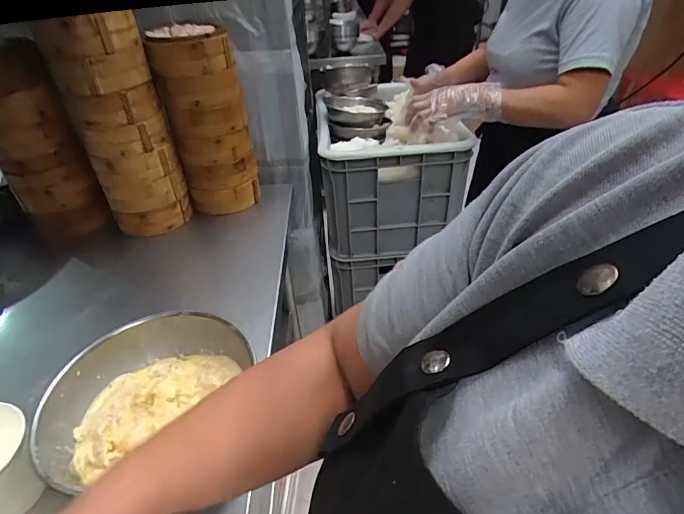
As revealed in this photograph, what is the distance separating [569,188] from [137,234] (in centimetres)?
83.0

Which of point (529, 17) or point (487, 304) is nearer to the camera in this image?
point (487, 304)

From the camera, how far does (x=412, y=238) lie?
1.153 meters

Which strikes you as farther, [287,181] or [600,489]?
[287,181]

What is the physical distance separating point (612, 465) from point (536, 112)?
0.888 m

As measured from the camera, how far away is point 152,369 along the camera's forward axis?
532 millimetres

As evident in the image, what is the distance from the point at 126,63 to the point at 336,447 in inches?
25.99

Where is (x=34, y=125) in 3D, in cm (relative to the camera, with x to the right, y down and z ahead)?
(-50.4, -21.5, 68.7)

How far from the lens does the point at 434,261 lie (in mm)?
237

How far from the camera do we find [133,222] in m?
0.812

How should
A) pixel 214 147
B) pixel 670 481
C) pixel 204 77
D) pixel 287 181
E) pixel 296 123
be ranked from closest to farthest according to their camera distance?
pixel 670 481
pixel 204 77
pixel 214 147
pixel 296 123
pixel 287 181

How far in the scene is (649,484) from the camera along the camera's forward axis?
0.401ft

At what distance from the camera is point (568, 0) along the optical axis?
826 mm

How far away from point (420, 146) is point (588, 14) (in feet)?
1.293

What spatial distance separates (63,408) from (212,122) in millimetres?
515

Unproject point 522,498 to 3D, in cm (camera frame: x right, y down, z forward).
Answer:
(6.1, 8.1, 14.1)

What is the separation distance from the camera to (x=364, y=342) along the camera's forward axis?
0.294 metres

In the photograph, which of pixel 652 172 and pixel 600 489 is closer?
pixel 600 489

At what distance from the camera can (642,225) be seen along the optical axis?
0.512 feet

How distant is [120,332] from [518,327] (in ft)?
1.615

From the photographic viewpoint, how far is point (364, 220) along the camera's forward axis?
3.621 ft

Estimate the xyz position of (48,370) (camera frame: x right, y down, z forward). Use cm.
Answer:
(-40.3, 15.6, 57.6)

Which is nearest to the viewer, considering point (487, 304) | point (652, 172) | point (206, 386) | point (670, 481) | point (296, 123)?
point (670, 481)
